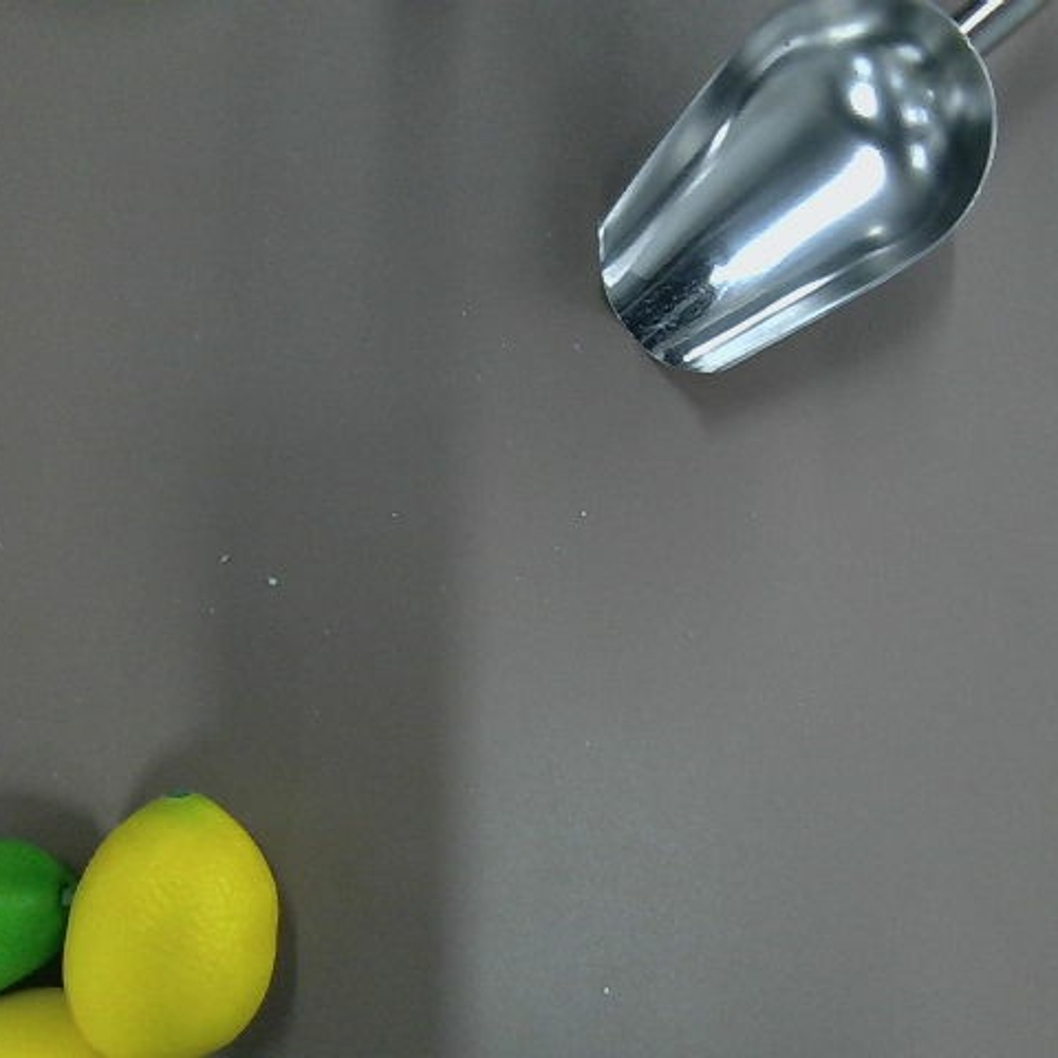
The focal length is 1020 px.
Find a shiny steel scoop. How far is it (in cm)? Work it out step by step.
Location: (829, 153)
Edges: (724, 68), (927, 250)
Apparent size = √((927 − 724)² + (250 − 68)²) = 273 px
Actual size ≈ 9.4 cm
Depth = focal length × actual size ÷ apparent size = 1020 × 9.4 ÷ 273 = 35.1 cm
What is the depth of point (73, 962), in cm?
32.2
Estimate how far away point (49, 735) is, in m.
0.378
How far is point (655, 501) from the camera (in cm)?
38.4
